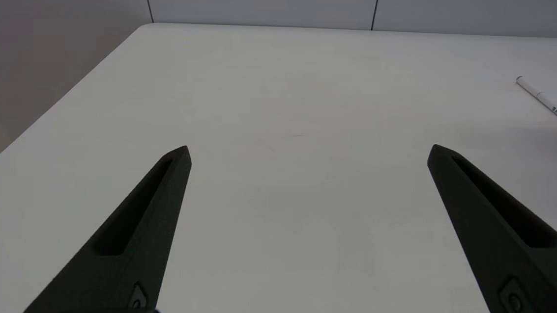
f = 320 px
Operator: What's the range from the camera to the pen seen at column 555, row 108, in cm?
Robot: 39.1 centimeters.
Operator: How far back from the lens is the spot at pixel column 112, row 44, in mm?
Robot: 651 millimeters.
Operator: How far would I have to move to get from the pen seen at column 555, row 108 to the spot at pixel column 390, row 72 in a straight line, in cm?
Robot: 21.5 centimeters.
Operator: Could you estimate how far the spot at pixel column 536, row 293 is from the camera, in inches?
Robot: 2.5 inches.
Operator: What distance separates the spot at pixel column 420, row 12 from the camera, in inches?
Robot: 23.8 inches.
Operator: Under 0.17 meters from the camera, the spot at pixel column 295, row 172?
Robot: No.
